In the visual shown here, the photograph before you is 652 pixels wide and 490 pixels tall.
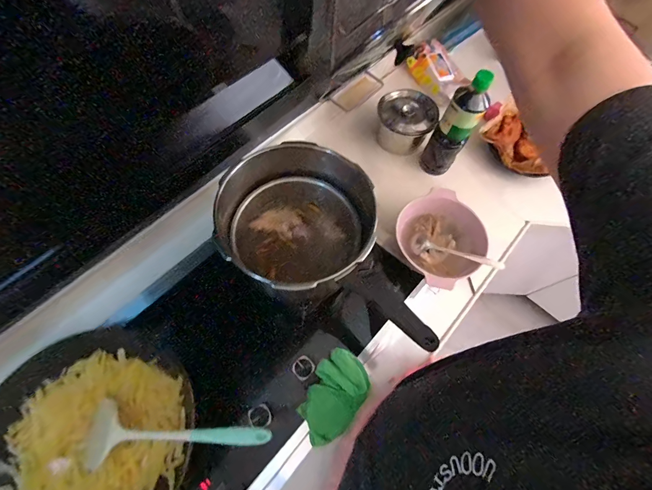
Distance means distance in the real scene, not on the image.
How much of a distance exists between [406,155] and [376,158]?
8.1 cm

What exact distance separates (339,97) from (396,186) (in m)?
0.28

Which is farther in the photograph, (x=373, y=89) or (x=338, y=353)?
(x=373, y=89)

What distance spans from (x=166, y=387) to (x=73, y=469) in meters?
0.15

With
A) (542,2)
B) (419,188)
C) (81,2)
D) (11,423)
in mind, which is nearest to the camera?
(542,2)

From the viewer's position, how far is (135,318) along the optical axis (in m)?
0.54

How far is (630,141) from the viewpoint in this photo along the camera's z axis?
0.782 feet

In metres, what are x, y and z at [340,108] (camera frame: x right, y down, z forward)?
(0.039, -0.355, 0.809)

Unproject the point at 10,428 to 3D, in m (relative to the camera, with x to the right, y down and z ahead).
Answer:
(-0.457, 0.265, 0.449)

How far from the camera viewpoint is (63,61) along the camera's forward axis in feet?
1.92

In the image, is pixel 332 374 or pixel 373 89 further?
pixel 373 89

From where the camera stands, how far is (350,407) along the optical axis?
22.30 inches

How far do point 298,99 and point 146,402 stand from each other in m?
0.69

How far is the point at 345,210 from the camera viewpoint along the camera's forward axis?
58.1 centimetres

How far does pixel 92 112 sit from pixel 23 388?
1.721 feet

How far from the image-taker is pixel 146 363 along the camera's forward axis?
508 mm

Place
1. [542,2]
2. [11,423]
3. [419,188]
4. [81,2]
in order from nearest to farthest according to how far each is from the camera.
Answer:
[542,2] < [11,423] < [81,2] < [419,188]

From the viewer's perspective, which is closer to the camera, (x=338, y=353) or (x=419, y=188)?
(x=338, y=353)

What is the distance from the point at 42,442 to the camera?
45.4 centimetres

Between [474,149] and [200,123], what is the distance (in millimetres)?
700

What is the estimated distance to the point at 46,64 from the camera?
0.58 m

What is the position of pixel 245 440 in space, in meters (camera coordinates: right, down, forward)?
(-0.102, 0.248, 0.393)

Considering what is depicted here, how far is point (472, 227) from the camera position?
0.66 meters
